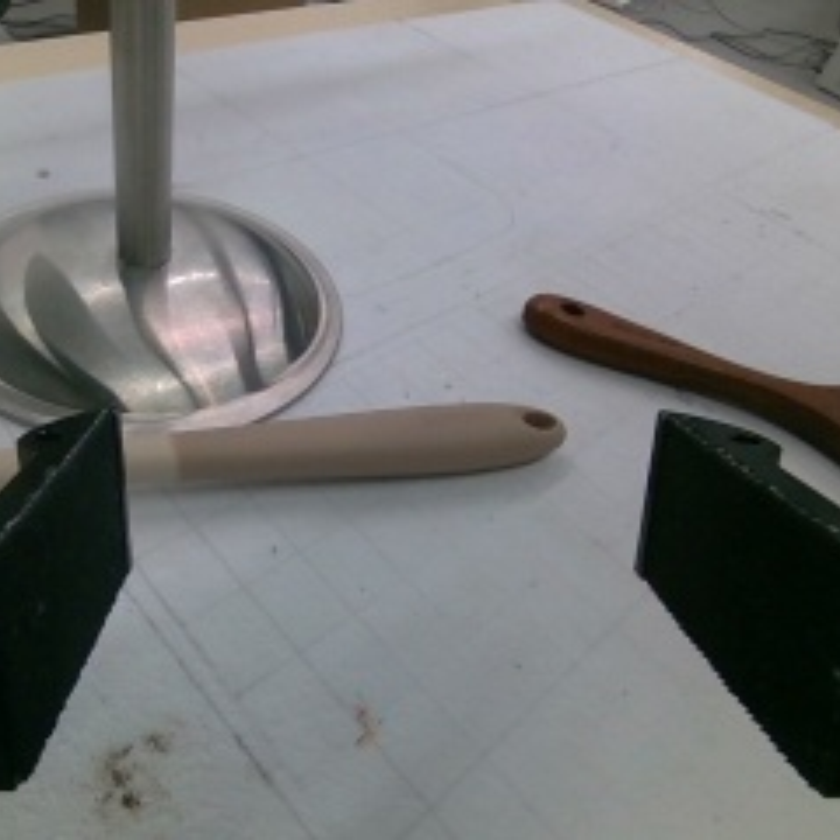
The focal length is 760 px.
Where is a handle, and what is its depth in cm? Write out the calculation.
Pixel: (477, 435)
Opposite edges: (344, 418), (348, 478)
Apparent size = sqrt((348 - 344)^2 + (478 - 418)^2) = 60 px
Actual size ≈ 1.8 cm
Distance = focal length * actual size / apparent size = 760 * 1.8 / 60 = 22.8 cm
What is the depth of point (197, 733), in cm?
17.8
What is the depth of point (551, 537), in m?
0.23
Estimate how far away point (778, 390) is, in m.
0.28
